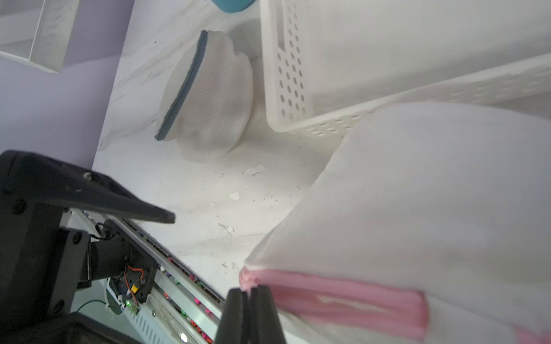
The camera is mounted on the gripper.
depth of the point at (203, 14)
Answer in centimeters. Around 44.7 cm
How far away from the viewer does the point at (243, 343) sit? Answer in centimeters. Around 7.3 cm
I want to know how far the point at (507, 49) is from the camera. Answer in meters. Around 0.232 m
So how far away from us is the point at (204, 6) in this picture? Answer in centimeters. Around 44.8 cm
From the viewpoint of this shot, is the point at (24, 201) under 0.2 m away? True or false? True
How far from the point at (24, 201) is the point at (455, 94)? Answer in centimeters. Around 28.6 cm
